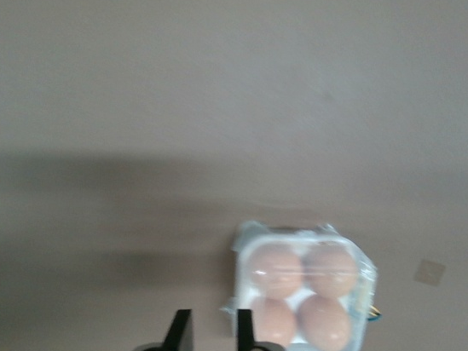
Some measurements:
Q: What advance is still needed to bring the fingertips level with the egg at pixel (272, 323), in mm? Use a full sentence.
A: Depth-wise, along the approach, the egg at pixel (272, 323) lies in front of the fingers by 86 mm.
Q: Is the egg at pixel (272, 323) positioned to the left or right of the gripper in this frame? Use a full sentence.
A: Compared with the jaws, the egg at pixel (272, 323) is off to the right.
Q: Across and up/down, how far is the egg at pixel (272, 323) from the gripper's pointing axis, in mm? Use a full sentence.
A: To center the egg at pixel (272, 323) on the tool axis, the gripper moves 38 mm right and 37 mm down.
